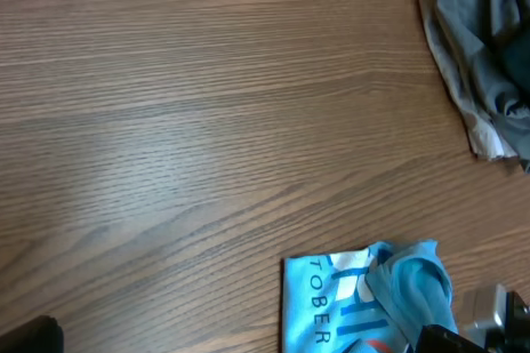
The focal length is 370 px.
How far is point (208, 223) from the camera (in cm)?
33.3
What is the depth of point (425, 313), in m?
0.358
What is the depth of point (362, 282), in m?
0.366
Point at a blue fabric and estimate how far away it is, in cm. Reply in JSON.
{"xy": [366, 295], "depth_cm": 36.4}
